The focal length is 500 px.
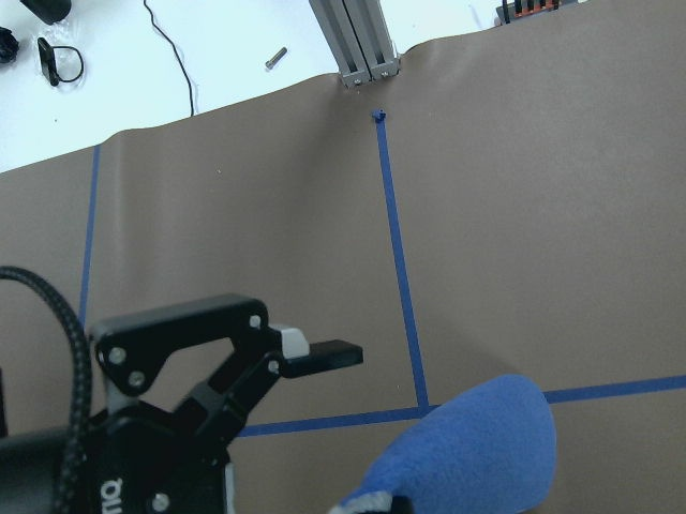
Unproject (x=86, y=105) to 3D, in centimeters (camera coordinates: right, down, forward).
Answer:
(-46.2, -26.9, 88.6)

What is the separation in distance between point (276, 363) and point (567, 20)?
0.508 metres

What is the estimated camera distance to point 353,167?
559mm

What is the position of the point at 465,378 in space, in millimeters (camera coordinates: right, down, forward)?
(111, 113, 453)

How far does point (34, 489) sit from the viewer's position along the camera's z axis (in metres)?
0.181

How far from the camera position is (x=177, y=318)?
0.710ft

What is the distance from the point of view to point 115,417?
0.202m

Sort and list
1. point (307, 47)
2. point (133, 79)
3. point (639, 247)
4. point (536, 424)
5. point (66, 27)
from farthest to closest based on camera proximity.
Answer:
point (66, 27) → point (133, 79) → point (307, 47) → point (639, 247) → point (536, 424)

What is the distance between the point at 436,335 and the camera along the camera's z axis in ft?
1.551

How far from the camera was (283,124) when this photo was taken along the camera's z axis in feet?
1.996

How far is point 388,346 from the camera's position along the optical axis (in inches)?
19.05

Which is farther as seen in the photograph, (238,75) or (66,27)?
(66,27)

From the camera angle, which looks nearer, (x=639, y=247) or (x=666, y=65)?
(x=639, y=247)

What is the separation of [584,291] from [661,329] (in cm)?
6.6

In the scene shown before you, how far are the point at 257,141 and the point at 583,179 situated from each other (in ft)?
1.212

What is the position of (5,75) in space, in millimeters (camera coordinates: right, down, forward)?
(-676, -360, 985)

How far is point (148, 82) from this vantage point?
2.812ft

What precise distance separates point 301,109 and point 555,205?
1.032ft

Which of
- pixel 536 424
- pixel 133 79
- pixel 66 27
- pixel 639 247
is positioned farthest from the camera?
pixel 66 27

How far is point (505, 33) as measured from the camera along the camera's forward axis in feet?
1.820

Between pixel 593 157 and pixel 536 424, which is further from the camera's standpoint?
pixel 593 157

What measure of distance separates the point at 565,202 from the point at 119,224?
1.727 feet

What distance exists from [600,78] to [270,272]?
400 mm
